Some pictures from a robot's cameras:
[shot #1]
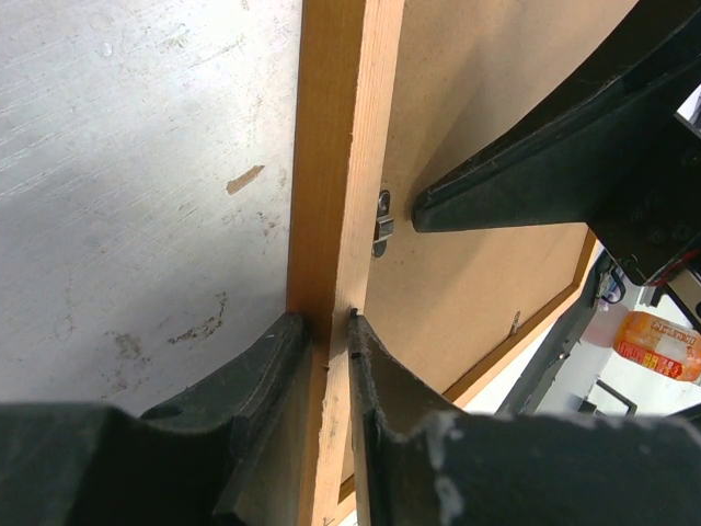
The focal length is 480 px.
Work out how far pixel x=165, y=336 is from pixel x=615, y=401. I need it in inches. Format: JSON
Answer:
{"answer_in": 104.0}
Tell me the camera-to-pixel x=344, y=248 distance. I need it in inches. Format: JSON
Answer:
{"answer_in": 5.2}
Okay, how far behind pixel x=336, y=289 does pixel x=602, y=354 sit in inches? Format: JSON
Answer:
{"answer_in": 30.3}
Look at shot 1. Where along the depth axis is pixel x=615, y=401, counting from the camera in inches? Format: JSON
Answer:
{"answer_in": 90.7}
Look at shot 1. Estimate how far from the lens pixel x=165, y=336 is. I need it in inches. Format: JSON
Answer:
{"answer_in": 4.7}
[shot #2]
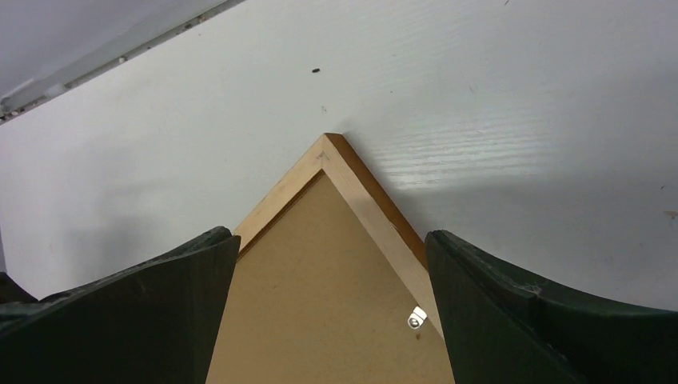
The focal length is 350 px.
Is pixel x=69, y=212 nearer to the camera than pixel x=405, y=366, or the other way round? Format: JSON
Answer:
{"answer": "pixel x=405, y=366"}
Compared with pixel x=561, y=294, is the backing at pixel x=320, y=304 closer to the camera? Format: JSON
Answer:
{"answer": false}
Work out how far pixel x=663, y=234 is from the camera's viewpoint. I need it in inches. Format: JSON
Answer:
{"answer_in": 5.6}
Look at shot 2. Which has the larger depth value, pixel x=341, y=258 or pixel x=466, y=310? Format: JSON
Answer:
{"answer": "pixel x=341, y=258"}
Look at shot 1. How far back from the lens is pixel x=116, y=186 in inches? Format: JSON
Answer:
{"answer_in": 3.8}
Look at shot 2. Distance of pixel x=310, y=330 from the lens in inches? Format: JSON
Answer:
{"answer_in": 9.4}
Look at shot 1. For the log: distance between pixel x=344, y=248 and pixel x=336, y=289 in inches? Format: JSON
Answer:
{"answer_in": 0.5}
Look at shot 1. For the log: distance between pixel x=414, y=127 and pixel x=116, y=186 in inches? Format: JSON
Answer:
{"answer_in": 3.7}
